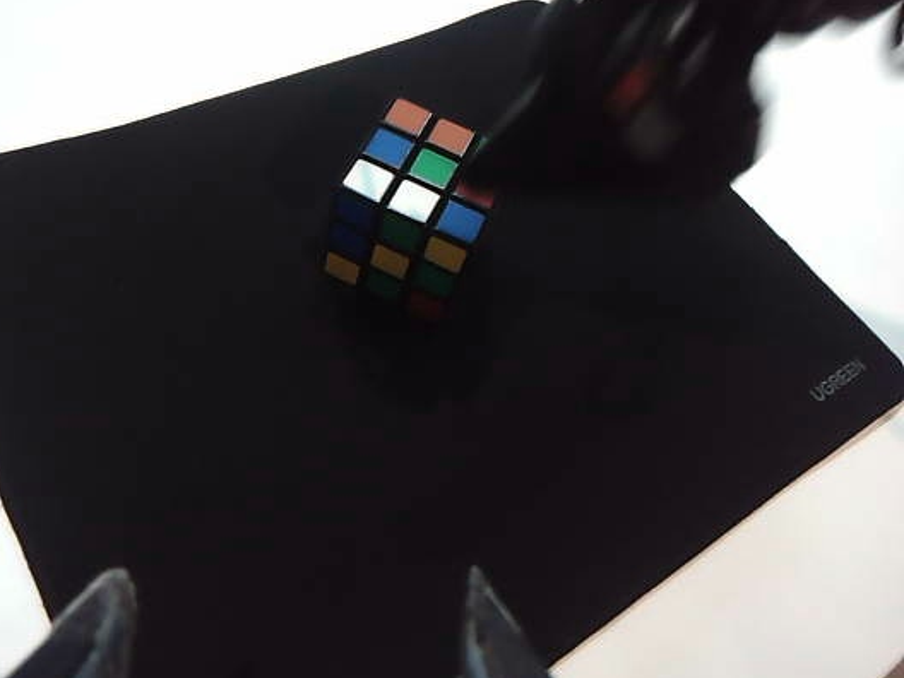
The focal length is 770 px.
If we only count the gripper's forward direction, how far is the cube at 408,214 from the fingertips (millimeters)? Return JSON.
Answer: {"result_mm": 200}
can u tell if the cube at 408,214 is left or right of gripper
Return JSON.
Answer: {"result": "right"}
